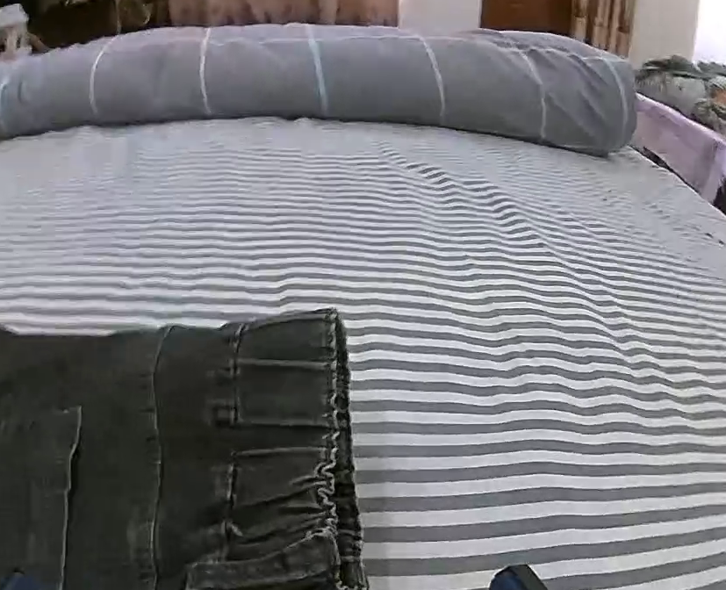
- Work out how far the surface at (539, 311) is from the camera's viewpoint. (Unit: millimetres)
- 443 mm.
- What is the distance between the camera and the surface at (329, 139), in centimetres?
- 79.5 cm.
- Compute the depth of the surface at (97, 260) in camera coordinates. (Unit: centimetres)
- 43.5 cm.
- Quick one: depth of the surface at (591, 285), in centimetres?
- 50.7 cm.
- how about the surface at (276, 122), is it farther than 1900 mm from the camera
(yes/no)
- No.
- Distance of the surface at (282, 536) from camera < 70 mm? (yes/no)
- No.
